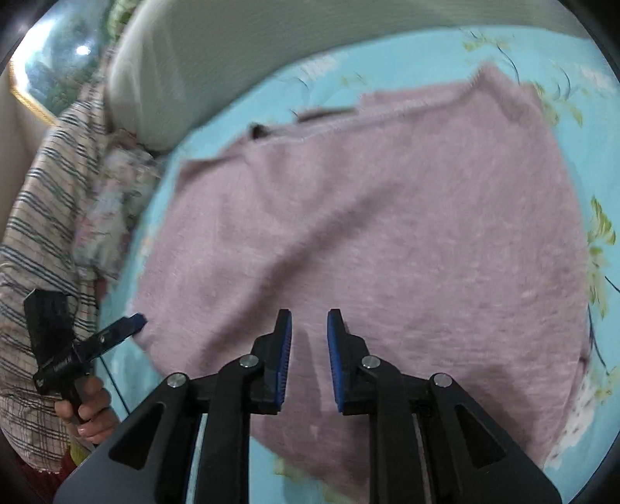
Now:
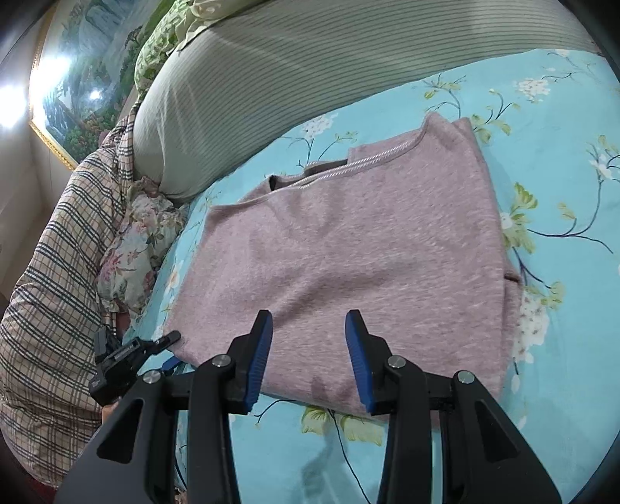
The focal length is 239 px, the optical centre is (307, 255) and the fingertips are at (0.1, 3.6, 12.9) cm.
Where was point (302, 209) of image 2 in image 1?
[289, 172]
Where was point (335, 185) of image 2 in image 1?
[338, 142]
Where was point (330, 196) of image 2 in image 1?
[330, 157]
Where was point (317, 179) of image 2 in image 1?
[315, 133]
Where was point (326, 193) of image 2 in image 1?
[326, 152]
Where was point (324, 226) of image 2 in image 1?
[315, 200]
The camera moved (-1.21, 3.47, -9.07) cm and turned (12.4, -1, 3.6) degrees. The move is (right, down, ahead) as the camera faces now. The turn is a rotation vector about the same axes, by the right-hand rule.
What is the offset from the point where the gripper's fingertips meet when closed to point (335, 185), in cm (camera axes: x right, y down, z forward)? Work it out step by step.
Match in image 1: (338, 142)
Lens distortion: too large to triangulate
Depth ≈ 27.9 cm
Right of the camera ≈ 3.4 cm
Down from the camera ≈ -8.5 cm
From the fingertips = (right, down, depth) − fingertips = (3.4, -8.5, 27.9) − (0.1, 3.6, 12.9) = (3.3, -12.1, 15.0) cm
Would closing now pinch that exact spot? no
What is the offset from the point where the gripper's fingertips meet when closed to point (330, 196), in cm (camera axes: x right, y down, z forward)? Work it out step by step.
Match in image 1: (330, 157)
Lens distortion: too large to triangulate
Depth ≈ 27.3 cm
Right of the camera ≈ 2.7 cm
Down from the camera ≈ -6.9 cm
From the fingertips = (right, down, depth) − fingertips = (2.7, -6.9, 27.3) − (0.1, 3.6, 12.9) = (2.6, -10.5, 14.4) cm
Would closing now pinch that exact spot? no
